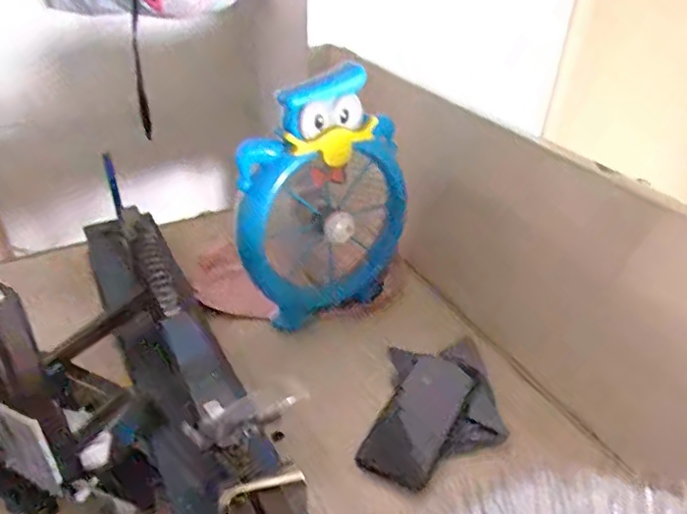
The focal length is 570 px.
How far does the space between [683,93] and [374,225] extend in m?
1.813

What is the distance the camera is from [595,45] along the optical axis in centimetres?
199.7

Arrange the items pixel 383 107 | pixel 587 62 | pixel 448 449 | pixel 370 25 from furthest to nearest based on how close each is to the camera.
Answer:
1. pixel 587 62
2. pixel 370 25
3. pixel 383 107
4. pixel 448 449

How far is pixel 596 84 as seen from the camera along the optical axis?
2.083m

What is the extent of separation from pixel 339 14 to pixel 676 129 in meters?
1.661

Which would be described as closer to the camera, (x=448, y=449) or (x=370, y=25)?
(x=448, y=449)

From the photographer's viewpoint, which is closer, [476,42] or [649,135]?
[476,42]

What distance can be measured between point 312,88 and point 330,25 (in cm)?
44.8

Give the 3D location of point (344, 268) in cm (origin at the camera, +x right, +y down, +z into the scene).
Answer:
(0.2, 1.5, 77.5)

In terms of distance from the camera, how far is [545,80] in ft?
5.187

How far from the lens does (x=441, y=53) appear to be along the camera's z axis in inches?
52.27

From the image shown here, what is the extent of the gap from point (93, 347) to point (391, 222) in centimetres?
38.9

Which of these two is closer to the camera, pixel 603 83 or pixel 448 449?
pixel 448 449

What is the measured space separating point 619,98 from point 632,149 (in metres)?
0.213

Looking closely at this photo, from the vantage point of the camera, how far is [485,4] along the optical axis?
1313mm

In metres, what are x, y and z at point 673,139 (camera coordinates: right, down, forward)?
(1.239, -0.440, 2.137)

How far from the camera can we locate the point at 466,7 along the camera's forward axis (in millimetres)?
1283

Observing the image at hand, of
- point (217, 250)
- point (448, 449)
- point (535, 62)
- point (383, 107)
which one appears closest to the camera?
point (448, 449)

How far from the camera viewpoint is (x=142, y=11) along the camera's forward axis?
859mm

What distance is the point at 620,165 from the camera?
2226 mm

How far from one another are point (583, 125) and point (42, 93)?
1.848 metres

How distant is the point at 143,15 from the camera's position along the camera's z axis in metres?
0.871

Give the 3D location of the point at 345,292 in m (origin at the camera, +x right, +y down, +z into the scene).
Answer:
(0.003, 0.049, 0.775)
